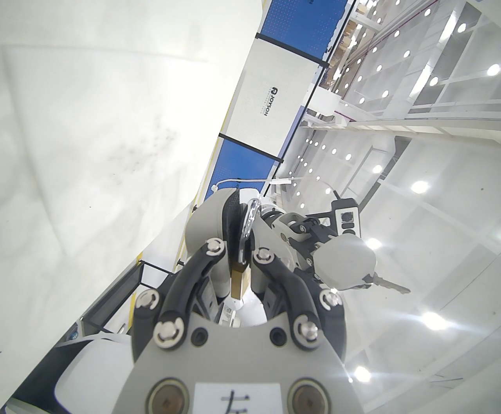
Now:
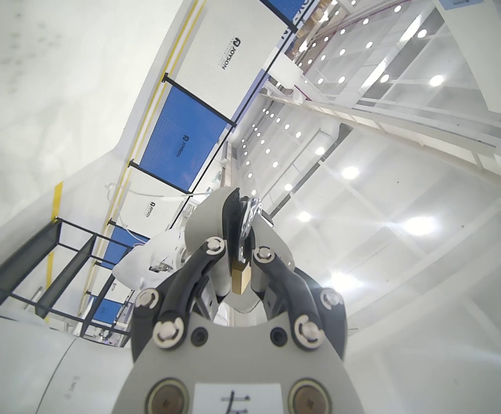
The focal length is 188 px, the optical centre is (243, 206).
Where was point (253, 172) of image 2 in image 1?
[305, 202]
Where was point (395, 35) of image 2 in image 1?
[433, 37]
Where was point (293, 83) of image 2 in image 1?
[333, 109]
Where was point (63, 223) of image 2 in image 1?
[145, 265]
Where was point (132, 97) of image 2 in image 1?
[206, 159]
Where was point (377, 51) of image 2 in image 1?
[417, 57]
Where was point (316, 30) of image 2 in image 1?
[346, 56]
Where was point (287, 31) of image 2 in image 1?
[319, 68]
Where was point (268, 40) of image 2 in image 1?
[302, 80]
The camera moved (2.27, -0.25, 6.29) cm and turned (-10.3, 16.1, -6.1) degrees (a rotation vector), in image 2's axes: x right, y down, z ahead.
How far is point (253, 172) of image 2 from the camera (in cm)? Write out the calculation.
Match in image 1: (305, 202)
Lens distortion: small
With the camera's turn undone = (305, 202) rotated by (10.3, -16.1, 6.1) degrees = (252, 172)
Disparity in x = 252 - 253 = -1 px, too small to triangulate
Depth ~ 1283.6 cm
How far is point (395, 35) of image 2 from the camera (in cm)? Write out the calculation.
Match in image 1: (433, 37)
Lens distortion: too large to triangulate
Depth ~ 773.2 cm
